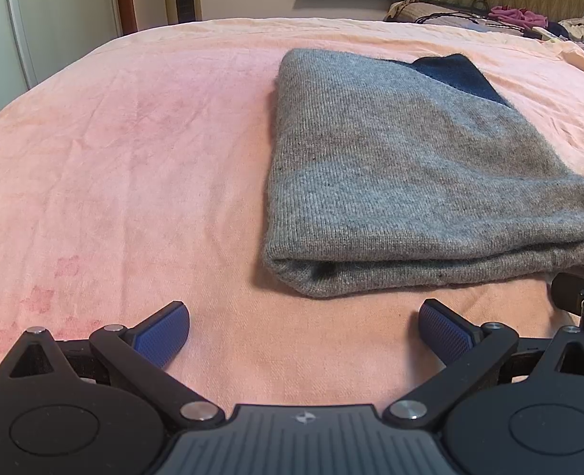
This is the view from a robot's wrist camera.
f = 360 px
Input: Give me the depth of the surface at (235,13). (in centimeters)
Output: about 127.8 cm
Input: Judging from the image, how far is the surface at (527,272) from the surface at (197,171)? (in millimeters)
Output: about 202 mm
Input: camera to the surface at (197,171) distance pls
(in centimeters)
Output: about 22.3 cm
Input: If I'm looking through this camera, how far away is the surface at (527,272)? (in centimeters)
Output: about 15.5 cm
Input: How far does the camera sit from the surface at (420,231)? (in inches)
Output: about 5.8 in
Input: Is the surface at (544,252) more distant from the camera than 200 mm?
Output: no
